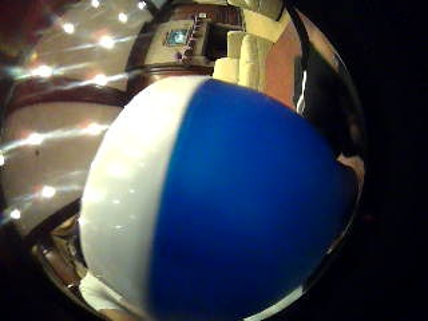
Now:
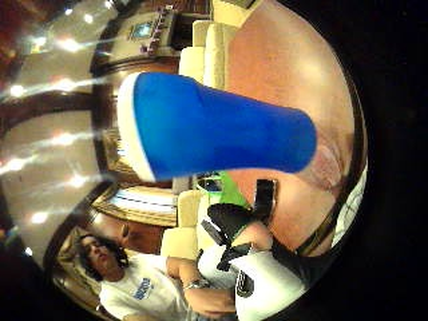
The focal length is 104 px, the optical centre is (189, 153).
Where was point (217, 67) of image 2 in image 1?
[251, 81]
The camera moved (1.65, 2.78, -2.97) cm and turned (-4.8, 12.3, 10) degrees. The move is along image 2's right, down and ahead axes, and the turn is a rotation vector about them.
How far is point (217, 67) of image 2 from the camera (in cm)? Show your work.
In image 1: (251, 81)
Lens distortion: too large to triangulate
Depth ≈ 89.4 cm
